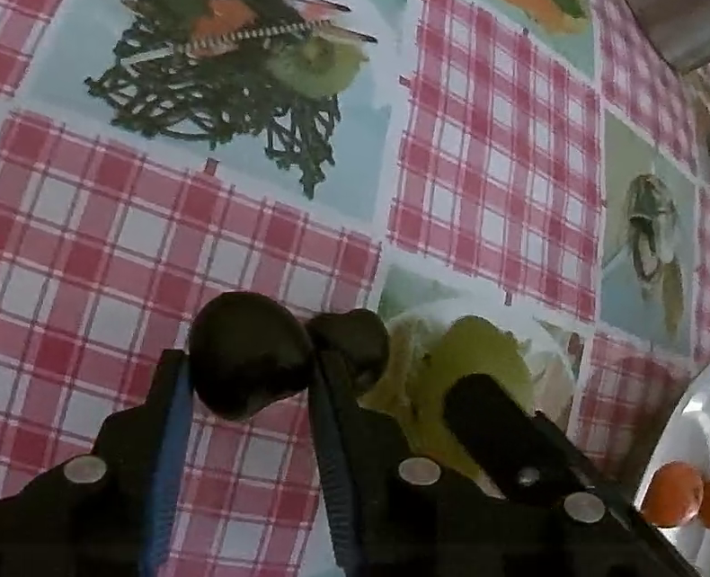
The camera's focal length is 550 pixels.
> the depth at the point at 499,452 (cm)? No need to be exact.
14 centimeters.
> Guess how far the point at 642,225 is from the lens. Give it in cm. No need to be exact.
27 centimeters.
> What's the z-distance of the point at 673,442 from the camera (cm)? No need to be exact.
28 centimeters.
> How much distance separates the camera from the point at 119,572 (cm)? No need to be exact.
6 centimeters.
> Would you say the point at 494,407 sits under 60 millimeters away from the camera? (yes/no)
No.
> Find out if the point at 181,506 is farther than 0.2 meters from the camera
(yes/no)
No.
